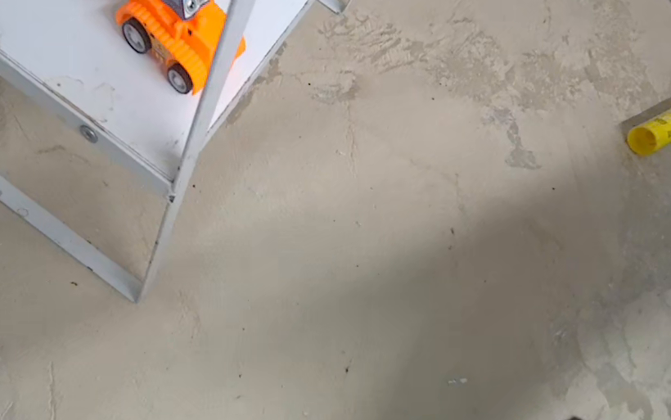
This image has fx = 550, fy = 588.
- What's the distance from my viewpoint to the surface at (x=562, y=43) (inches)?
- 22.3 in
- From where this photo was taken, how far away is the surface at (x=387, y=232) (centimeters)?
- 41.1 cm
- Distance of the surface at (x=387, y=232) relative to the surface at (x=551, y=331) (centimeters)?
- 13.8 cm
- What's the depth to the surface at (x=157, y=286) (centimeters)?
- 33.1 cm
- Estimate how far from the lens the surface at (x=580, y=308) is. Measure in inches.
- 18.0 in
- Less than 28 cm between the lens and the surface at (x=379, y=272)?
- no
